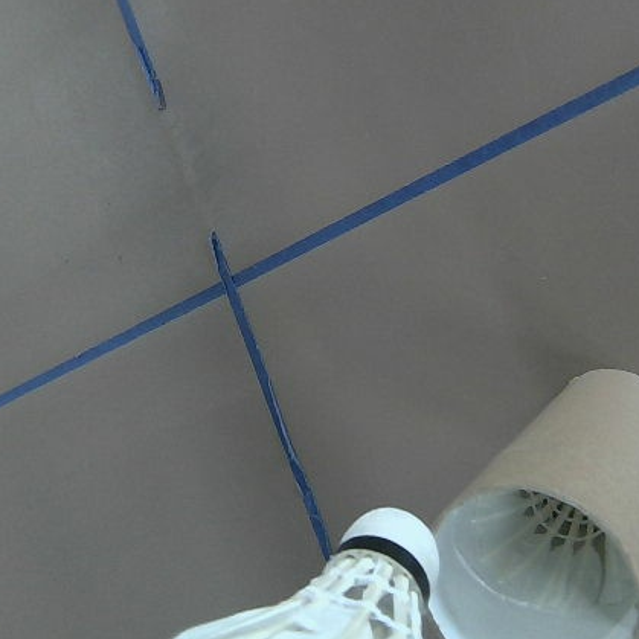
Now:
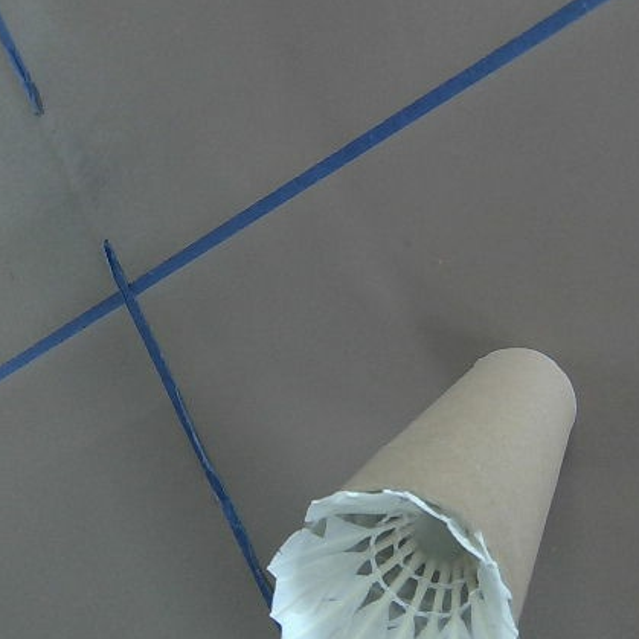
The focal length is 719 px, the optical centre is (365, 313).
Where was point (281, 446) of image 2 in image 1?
[367, 444]
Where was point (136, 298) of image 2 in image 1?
[237, 289]
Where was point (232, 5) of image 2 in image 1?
[358, 17]
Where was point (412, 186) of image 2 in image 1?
[521, 203]
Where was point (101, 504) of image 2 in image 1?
[185, 484]
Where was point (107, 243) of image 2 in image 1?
[214, 235]
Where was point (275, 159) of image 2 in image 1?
[387, 167]
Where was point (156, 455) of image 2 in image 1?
[243, 442]
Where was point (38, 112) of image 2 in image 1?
[161, 107]
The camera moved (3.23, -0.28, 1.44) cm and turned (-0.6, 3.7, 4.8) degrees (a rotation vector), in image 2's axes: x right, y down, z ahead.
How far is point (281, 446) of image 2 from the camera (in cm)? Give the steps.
Match in image 1: (367, 444)
Lens distortion: small
With the camera's turn undone = (367, 444) rotated by (0.6, -3.7, -4.8) degrees = (331, 438)
Shift in x = 331 − 281 = 50 px
Pixels from centre = 331 − 365 = -34 px
Depth = (focal length × move right − pixels from centre × move ahead) ÷ shift = (719 × 3.23 − (-34) × 1.44) ÷ 50 = (2322.37 − (-48.96)) ÷ 50 = 2371.33 ÷ 50 = 47.4 cm
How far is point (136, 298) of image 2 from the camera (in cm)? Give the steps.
Match in image 1: (237, 289)
Lens distortion: small
With the camera's turn undone = (237, 289) rotated by (0.6, -3.7, -4.8) degrees = (187, 294)
Shift in x = 187 − 136 = 51 px
Pixels from centre = 187 − 365 = -178 px
Depth = (focal length × move right − pixels from centre × move ahead) ÷ shift = (719 × 3.23 − (-178) × 1.44) ÷ 51 = (2322.37 − (-256.32)) ÷ 51 = 2578.69 ÷ 51 = 50.6 cm
